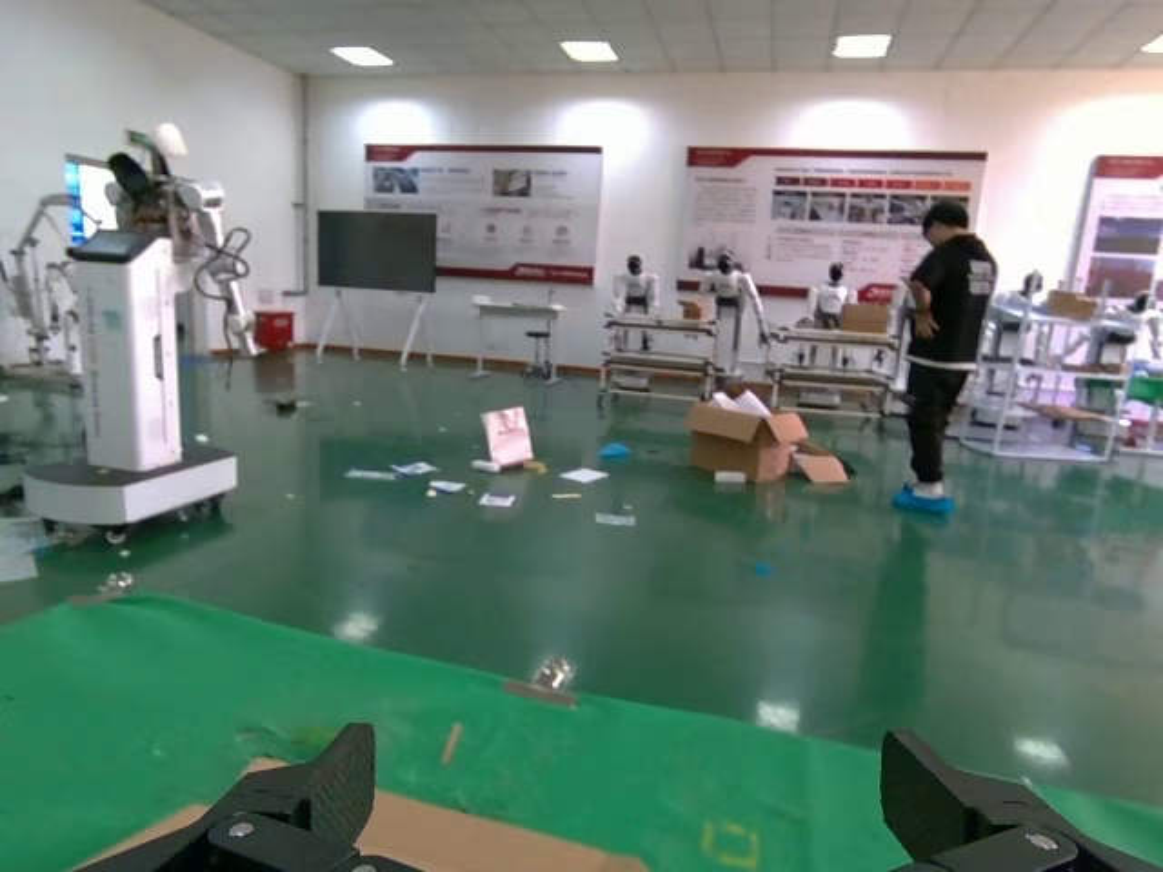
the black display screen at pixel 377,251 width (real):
812mm
